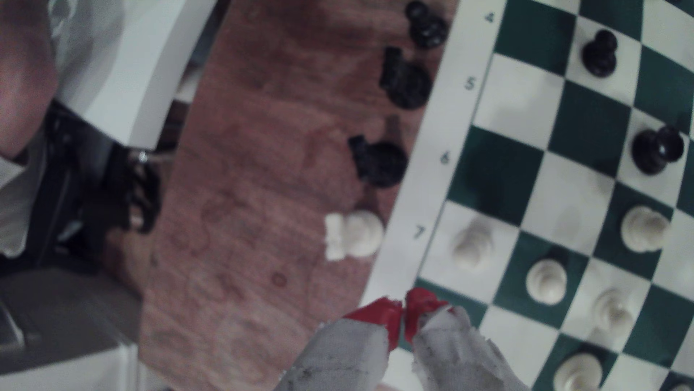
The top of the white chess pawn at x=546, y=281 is 3.0 centimetres above the table.
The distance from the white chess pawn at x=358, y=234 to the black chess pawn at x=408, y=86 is 6.8 centimetres.
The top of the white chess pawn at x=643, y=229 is 4.4 centimetres above the table.
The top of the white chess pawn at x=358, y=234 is 3.7 centimetres above the table.
